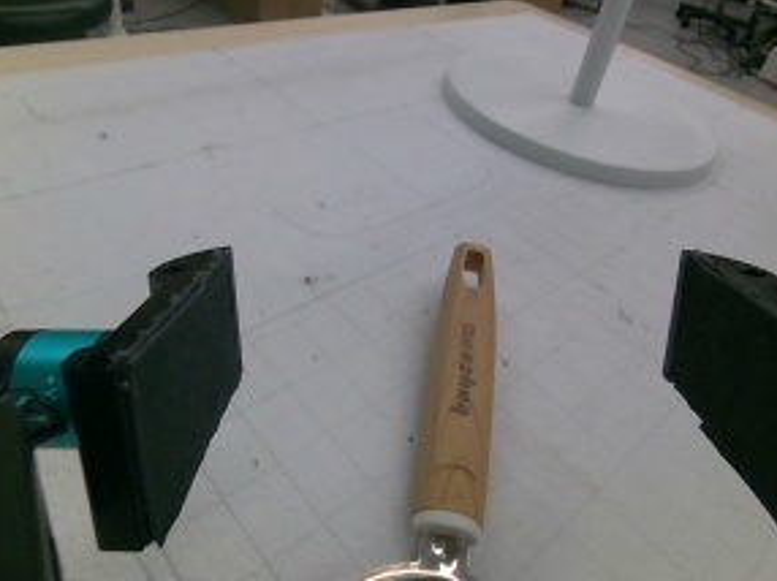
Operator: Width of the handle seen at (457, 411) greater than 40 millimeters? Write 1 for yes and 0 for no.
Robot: 0
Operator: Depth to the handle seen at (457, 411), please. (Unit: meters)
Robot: Roughly 0.191 meters from the viewpoint.
